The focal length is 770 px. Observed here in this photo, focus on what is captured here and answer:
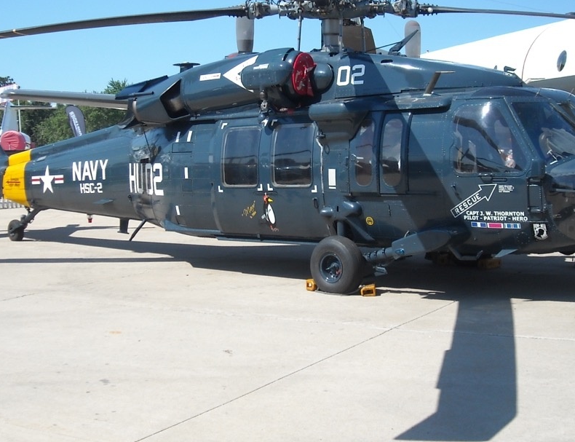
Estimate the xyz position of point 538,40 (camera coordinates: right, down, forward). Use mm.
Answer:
(6010, -4331, 18540)

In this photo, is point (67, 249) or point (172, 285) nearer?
point (172, 285)

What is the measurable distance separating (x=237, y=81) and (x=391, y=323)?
4.10 metres

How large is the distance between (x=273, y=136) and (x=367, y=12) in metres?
1.98

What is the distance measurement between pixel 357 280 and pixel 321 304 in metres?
0.64

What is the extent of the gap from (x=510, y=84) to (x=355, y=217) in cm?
236

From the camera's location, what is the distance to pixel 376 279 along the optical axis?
10250 mm

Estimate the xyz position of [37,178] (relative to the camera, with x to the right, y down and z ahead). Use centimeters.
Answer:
(-440, -74, 1351)

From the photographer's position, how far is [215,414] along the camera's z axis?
5.15 metres

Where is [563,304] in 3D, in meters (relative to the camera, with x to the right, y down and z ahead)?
(2.94, 0.88, 8.36)

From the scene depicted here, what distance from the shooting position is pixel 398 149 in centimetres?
887

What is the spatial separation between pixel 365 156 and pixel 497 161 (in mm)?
1574

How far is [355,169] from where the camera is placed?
30.3 ft

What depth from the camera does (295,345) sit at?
6878 millimetres

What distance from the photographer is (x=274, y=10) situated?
9375 mm

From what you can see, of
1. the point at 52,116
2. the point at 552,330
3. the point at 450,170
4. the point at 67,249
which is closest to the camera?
the point at 552,330

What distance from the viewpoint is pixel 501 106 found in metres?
8.32

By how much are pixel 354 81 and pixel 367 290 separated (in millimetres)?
2537

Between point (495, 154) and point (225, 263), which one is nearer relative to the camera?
point (495, 154)

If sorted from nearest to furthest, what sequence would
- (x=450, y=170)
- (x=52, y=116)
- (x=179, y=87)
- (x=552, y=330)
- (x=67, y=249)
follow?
(x=552, y=330) → (x=450, y=170) → (x=179, y=87) → (x=67, y=249) → (x=52, y=116)

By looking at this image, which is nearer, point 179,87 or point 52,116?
point 179,87

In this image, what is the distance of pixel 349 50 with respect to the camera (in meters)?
9.75

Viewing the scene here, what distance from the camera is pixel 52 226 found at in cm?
1783
